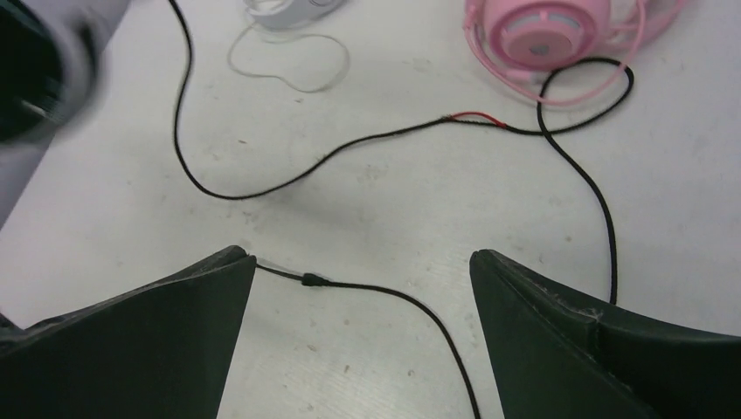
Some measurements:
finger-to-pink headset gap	29.0 centimetres
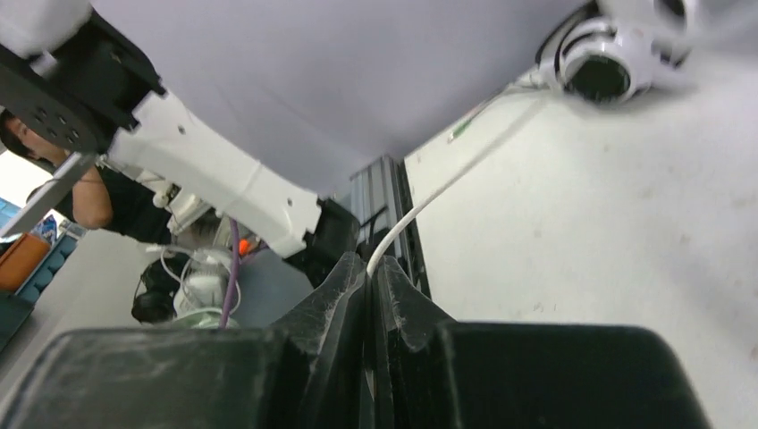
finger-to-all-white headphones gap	37.3 centimetres
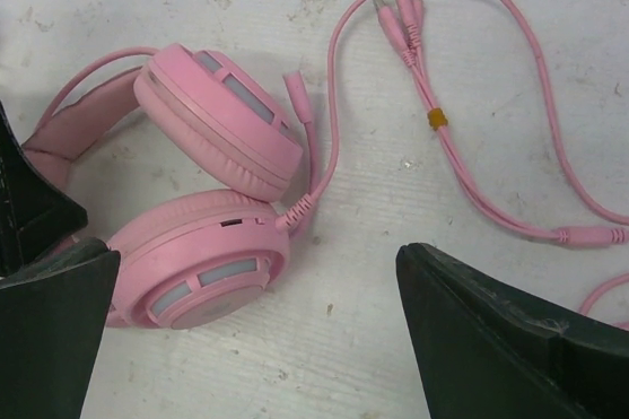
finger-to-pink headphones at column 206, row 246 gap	9.1 centimetres
